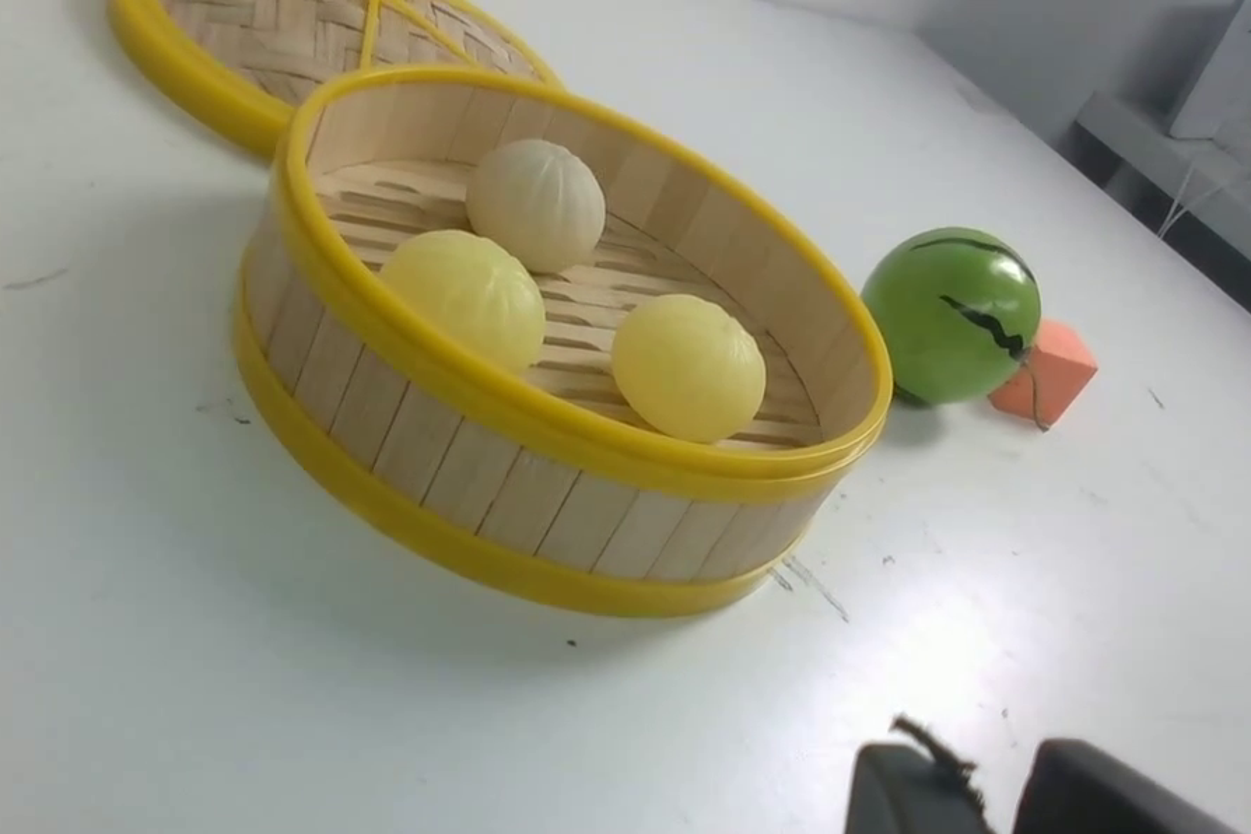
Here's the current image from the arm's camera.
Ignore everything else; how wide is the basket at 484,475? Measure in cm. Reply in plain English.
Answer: The basket at 484,475 is approximately 19.4 cm in width.
